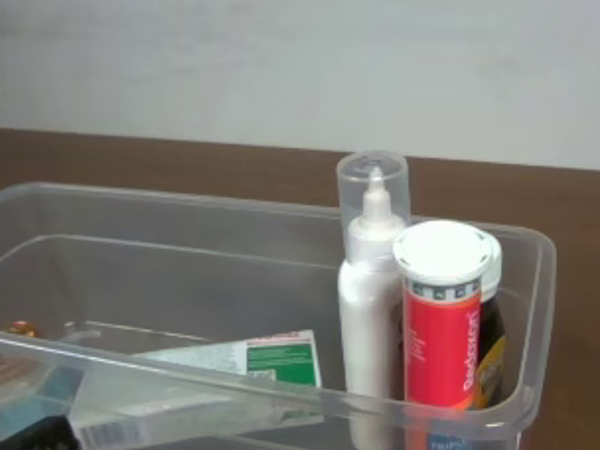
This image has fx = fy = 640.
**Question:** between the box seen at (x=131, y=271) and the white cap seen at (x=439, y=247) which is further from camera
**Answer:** The box is deeper.

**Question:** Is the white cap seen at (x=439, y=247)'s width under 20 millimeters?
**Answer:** no

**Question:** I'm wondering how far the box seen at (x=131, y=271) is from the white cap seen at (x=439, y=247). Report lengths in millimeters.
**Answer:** Straight line: 246 millimeters.

